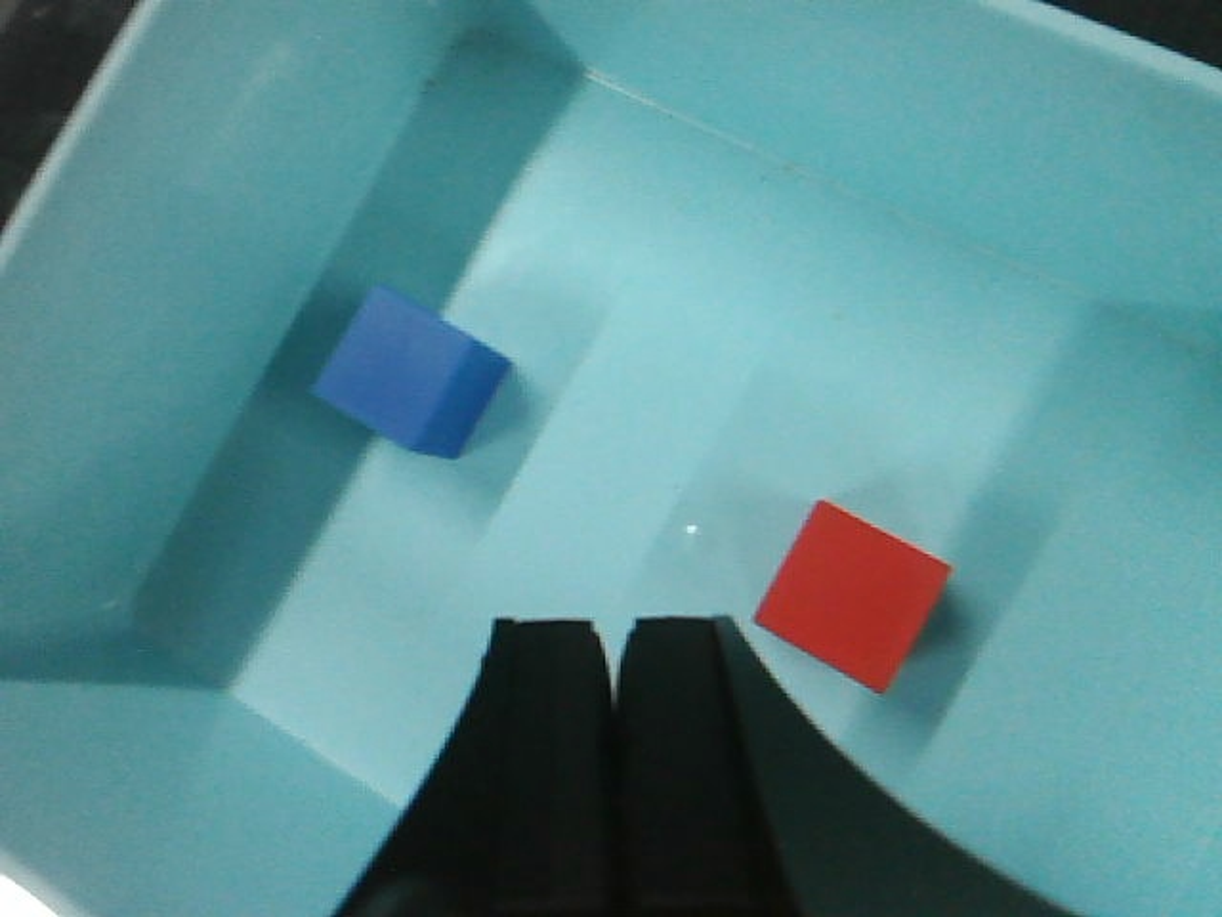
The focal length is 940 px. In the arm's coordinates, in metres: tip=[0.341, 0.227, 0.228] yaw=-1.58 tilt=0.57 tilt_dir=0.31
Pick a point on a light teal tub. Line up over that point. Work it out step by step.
Light teal tub: at (823, 306)
Going straight down, the gripper lands at: (611, 661)
Offset right in the image ≈ 0.035 m
Offset up in the image ≈ 0.095 m
Image right, in the arm's axes = (cos(yaw), sin(yaw)) = (cos(-1.58), sin(-1.58)) = (-0.009, -1.000)
Image up, in the arm's axes = (-sin(yaw), cos(yaw)) = (1.000, -0.009)
Move = offset right × image right + offset up × image up = 0.035 × (-0.009, -1.000) + 0.095 × (1.000, -0.009) = (0.095, -0.036) m
New position = tip + move = (0.341, 0.227) + (0.095, -0.036) = (0.436, 0.191) m
Length of the move = √(0.095² + (-0.036)²) = 0.102 m
Lined up before moving (within 0.02 m)? 0.102 ≥ 0.02, so no
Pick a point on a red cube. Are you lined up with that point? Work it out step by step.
Red cube: at (854, 591)
Going straight down, the gripper lands at: (611, 661)
Offset right in the image ≈ 0.039 m
Offset up in the image ≈ 0.009 m
Image right, in the arm's axes = (cos(yaw), sin(yaw)) = (cos(-1.58), sin(-1.58)) = (-0.009, -1.000)
Image up, in the arm's axes = (-sin(yaw), cos(yaw)) = (1.000, -0.009)
Move = offset right × image right + offset up × image up = 0.039 × (-0.009, -1.000) + 0.009 × (1.000, -0.009) = (0.009, -0.039) m
New position = tip + move = (0.341, 0.227) + (0.009, -0.039) = (0.350, 0.188) m
Length of the move = √(0.009² + (-0.039)²) = 0.040 m
Lined up (within 0.02 m)? 0.040 ≥ 0.02, so no
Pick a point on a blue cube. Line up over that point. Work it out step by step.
Blue cube: at (411, 371)
Going straight down, the gripper lands at: (611, 661)
Offset right in the image ≈ -0.083 m
Offset up in the image ≈ 0.070 m
Image right, in the arm's axes = (cos(yaw), sin(yaw)) = (cos(-1.58), sin(-1.58)) = (-0.009, -1.000)
Image up, in the arm's axes = (-sin(yaw), cos(yaw)) = (1.000, -0.009)
Move = offset right × image right + offset up × image up = -0.083 × (-0.009, -1.000) + 0.070 × (1.000, -0.009) = (0.071, 0.082) m
New position = tip + move = (0.341, 0.227) + (0.071, 0.082) = (0.412, 0.309) m
Length of the move = √(0.071² + 0.082²) = 0.108 m
Lined up before moving (within 0.02 m)? 0.108 ≥ 0.02, so no
